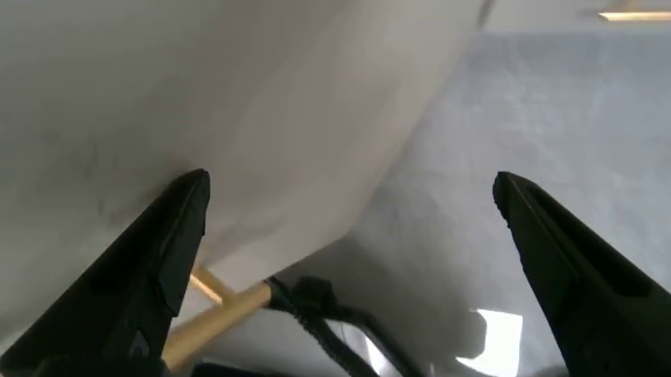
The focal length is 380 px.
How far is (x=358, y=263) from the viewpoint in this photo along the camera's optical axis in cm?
75.4

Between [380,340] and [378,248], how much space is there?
0.205 m

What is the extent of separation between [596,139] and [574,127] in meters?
0.043

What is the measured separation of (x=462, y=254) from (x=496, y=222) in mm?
86

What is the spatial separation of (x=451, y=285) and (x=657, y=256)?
1.155 feet

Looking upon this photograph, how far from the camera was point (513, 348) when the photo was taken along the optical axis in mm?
715

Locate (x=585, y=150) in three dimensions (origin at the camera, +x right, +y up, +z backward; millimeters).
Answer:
(450, 69, -679)

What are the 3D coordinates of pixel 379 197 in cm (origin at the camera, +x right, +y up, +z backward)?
(8.6, -1.8, -73.7)

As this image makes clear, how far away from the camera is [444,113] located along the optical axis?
0.717 m

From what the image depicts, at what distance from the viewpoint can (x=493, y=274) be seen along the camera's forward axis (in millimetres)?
719

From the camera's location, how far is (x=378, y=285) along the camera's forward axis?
0.748 meters

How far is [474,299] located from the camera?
73.0 cm

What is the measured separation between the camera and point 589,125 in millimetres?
679

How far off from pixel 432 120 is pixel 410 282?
1.042ft

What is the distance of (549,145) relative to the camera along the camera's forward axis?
689 mm

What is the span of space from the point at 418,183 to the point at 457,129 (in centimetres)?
12.4

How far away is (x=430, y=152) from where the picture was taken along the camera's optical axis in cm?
71.9

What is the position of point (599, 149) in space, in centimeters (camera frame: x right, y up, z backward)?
(47.2, 7.0, -67.6)
